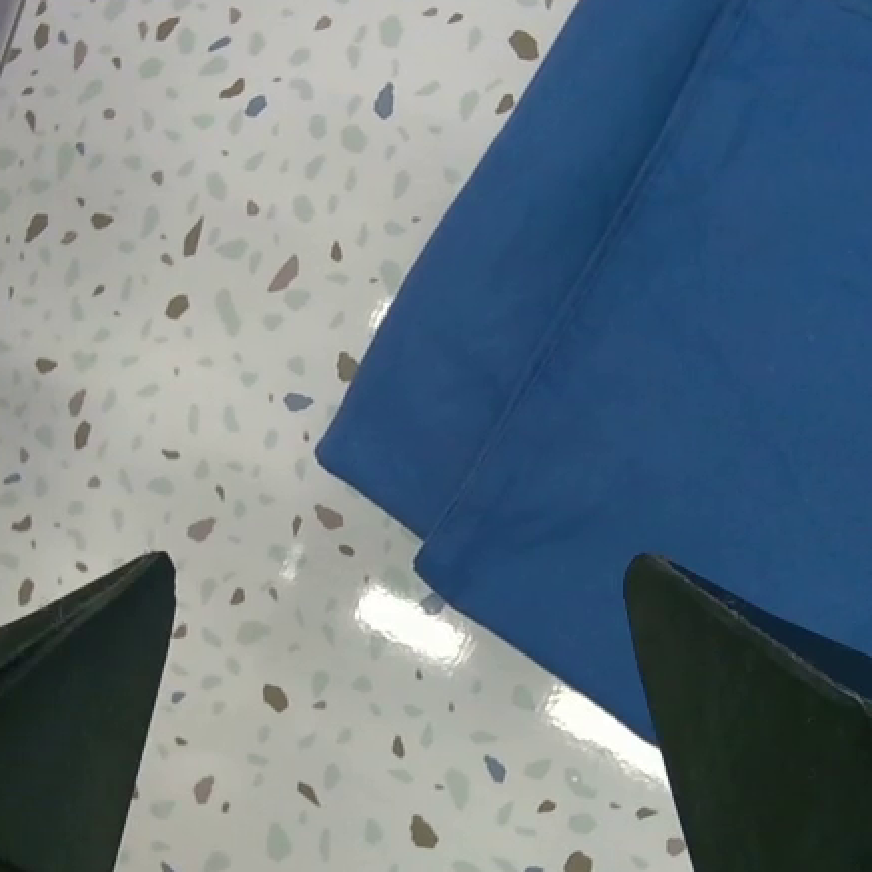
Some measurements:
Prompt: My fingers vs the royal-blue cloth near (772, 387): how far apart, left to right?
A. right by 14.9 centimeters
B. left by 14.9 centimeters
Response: A

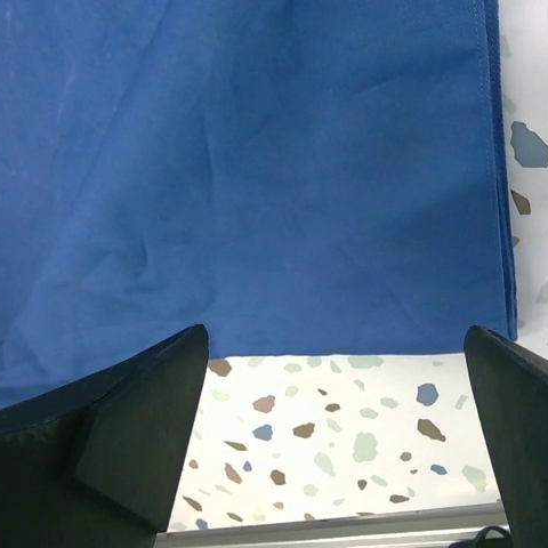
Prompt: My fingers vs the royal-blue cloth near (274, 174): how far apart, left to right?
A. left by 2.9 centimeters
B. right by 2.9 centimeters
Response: A

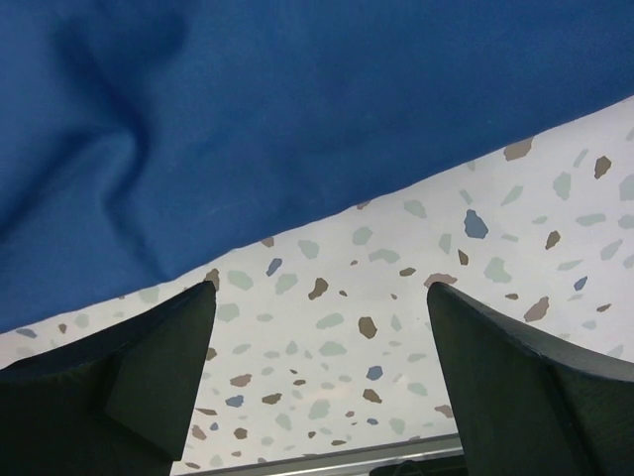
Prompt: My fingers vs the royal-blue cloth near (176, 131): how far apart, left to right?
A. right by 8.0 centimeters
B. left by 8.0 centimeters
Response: B

